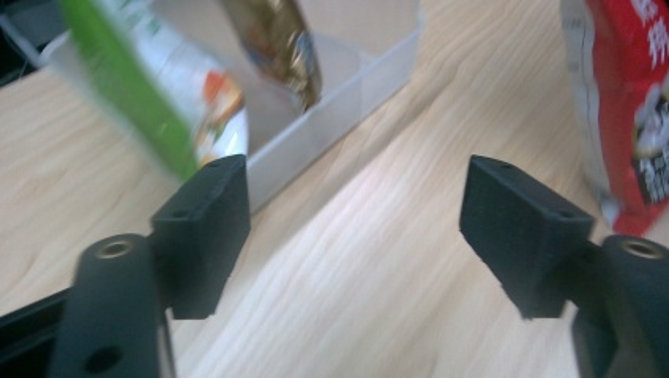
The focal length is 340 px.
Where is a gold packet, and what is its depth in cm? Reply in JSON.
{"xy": [269, 21], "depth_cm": 20.4}
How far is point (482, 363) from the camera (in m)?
0.16
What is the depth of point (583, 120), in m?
0.20
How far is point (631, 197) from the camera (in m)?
0.19
